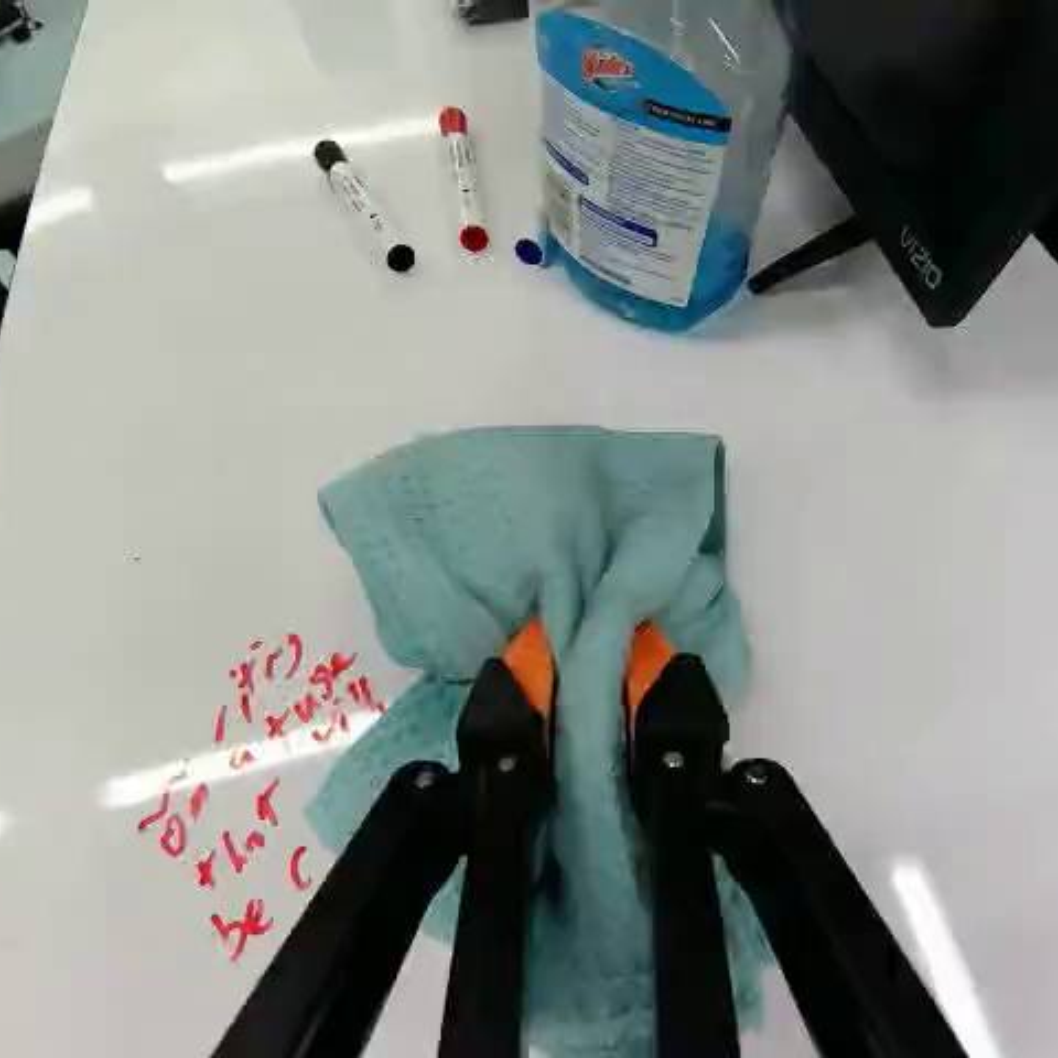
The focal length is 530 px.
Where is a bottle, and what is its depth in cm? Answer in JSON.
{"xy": [664, 89], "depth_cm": 18.4}
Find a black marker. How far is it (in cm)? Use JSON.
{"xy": [347, 181], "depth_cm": 31.6}
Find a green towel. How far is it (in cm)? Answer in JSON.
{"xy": [580, 527], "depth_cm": 16.8}
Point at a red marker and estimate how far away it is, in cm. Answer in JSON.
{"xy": [472, 236], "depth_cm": 30.1}
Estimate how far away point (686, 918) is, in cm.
9.3
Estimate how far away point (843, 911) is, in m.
0.094
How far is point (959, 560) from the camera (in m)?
0.229
